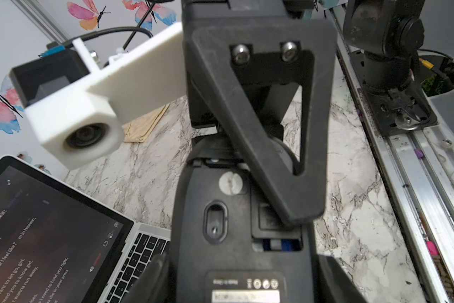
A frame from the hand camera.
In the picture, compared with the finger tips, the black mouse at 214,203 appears higher.
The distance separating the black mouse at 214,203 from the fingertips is 1.2 in.
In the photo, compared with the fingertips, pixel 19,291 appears lower.
